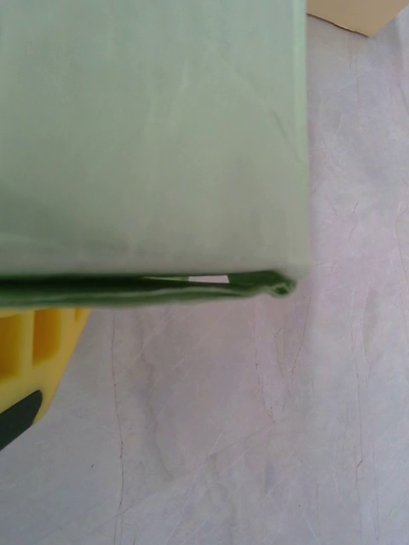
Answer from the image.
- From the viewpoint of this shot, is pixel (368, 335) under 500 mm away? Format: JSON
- {"answer": true}
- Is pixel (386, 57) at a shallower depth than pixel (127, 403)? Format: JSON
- {"answer": false}
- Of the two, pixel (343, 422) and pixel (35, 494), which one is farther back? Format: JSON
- {"answer": "pixel (343, 422)"}
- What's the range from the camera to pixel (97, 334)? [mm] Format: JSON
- {"answer_mm": 153}
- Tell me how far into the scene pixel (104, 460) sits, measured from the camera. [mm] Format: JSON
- {"answer_mm": 144}
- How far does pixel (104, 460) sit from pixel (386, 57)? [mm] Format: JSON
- {"answer_mm": 356}
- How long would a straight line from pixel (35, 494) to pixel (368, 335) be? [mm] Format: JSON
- {"answer_mm": 197}
